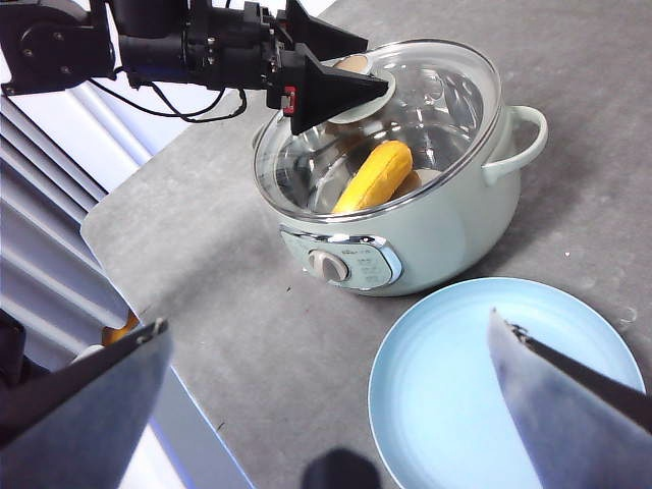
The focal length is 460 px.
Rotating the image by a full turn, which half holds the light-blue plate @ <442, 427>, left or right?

Right

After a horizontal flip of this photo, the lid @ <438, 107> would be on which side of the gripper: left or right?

Left

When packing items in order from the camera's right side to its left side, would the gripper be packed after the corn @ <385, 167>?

Yes

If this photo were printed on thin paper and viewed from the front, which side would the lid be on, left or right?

Right

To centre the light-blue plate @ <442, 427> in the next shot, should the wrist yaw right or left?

Right

